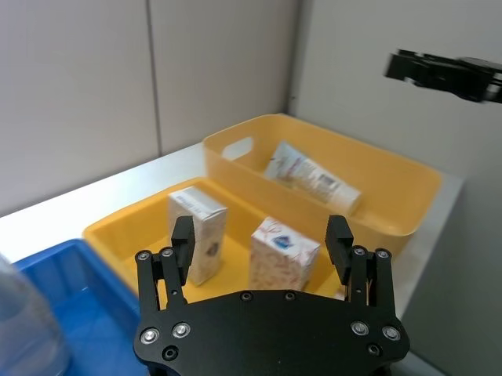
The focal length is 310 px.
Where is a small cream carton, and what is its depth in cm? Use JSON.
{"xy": [189, 201], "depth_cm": 32.9}
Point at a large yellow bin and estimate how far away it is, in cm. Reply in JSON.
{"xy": [398, 187], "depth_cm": 47.0}
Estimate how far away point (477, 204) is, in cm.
66.4
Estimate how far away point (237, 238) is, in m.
0.43
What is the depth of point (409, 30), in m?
0.62
